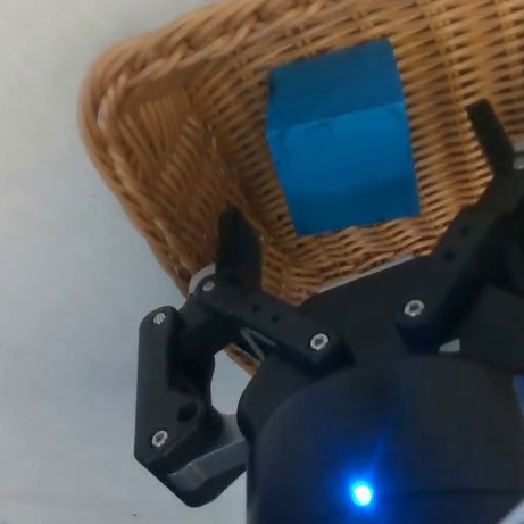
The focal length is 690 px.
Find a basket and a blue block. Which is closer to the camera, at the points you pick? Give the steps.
Basket: at (173, 98), depth ≈ 27.9 cm
Blue block: at (338, 129), depth ≈ 23.9 cm
Depths: 23.9 < 27.9
Closer: blue block
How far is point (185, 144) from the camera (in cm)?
29.0
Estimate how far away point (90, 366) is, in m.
0.441
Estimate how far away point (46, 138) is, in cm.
32.2
